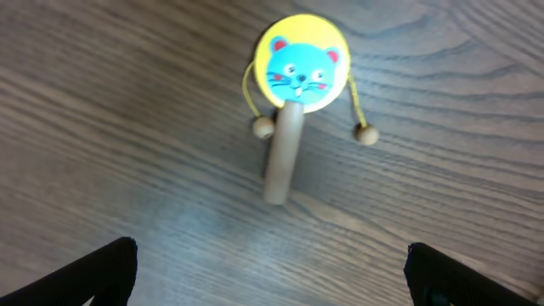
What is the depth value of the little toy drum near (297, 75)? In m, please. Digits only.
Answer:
0.146
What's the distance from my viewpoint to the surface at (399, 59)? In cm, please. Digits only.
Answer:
15.6
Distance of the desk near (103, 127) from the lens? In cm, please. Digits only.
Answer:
16.2
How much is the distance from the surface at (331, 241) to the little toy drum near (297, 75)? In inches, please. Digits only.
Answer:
4.5
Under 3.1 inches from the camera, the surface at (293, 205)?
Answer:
No.
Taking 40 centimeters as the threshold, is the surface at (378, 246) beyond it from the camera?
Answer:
No.
